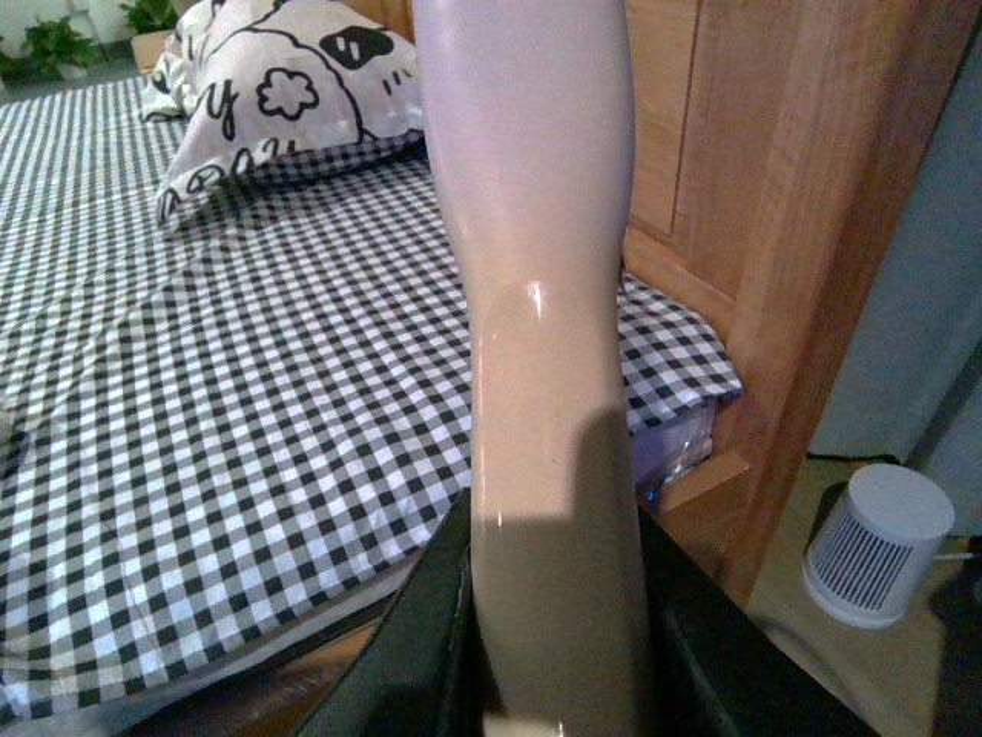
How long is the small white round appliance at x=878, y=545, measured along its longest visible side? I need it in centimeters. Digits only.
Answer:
23
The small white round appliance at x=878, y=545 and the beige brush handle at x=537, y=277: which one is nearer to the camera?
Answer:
beige brush handle
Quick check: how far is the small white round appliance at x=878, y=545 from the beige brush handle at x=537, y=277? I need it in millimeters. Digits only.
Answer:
847
